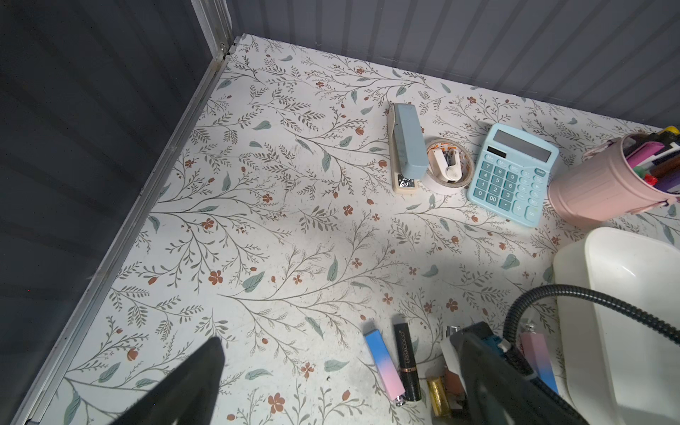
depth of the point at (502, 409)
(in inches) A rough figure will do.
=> 3 in, roughly.
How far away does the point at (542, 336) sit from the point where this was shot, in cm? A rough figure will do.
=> Around 31 cm.
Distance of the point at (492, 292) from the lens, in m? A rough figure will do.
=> The camera is 0.35 m from the point at (492, 292).
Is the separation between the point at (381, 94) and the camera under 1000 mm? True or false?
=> true
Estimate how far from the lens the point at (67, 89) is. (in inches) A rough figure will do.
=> Its depth is about 11 in.
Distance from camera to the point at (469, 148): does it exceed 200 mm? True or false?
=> true
